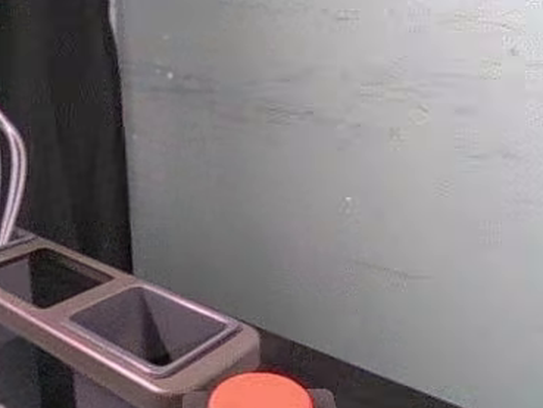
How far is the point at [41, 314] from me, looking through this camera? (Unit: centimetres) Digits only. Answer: 25.1
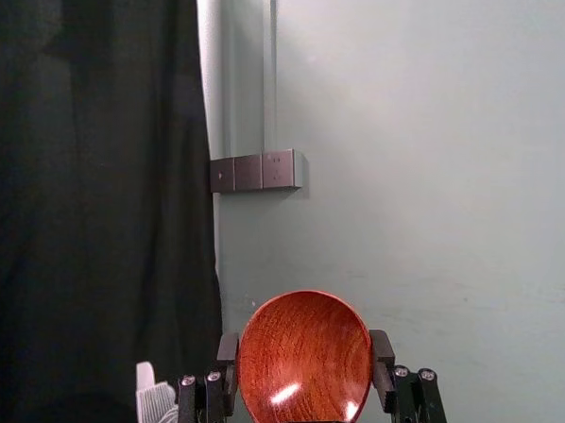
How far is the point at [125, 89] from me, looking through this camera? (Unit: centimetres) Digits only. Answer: 87.9
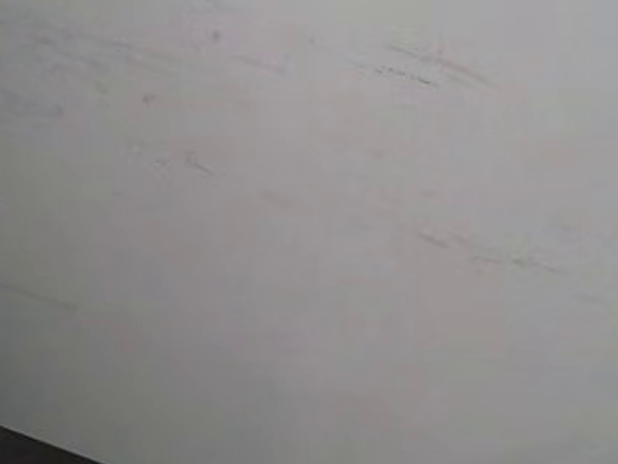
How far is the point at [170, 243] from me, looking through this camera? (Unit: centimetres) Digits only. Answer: 65.7
